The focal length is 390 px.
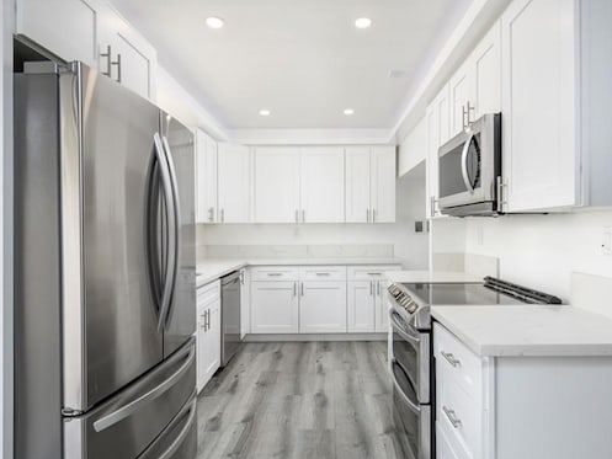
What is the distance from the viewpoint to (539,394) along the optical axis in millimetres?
1116

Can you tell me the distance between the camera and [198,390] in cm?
294

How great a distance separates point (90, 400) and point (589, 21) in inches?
75.9

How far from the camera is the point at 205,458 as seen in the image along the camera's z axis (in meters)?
2.17

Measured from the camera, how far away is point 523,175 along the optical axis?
4.78ft

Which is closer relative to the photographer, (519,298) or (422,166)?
(519,298)

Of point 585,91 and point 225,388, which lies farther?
point 225,388

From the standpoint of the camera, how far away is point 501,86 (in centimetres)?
160

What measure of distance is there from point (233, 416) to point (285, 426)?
38cm

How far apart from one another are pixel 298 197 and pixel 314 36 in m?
2.43

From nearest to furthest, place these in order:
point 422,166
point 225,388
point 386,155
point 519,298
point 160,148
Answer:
1. point 160,148
2. point 519,298
3. point 225,388
4. point 422,166
5. point 386,155

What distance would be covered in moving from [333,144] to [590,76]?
345 cm

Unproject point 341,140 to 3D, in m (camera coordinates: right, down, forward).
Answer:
(0.42, -1.03, 4.48)

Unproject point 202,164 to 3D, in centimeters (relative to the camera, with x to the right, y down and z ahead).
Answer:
(-103, -66, 402)

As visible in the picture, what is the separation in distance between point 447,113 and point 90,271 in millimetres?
2060

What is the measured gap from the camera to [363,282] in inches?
167

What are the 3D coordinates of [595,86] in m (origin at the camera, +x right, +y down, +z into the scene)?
(0.89, -0.44, 1.13)

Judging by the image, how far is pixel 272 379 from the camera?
10.7 feet

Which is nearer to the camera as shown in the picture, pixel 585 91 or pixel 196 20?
pixel 585 91

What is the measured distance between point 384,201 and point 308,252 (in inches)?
45.8

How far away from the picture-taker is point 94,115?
125 centimetres

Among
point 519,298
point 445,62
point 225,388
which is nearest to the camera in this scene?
point 519,298

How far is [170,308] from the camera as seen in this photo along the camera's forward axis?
5.32ft
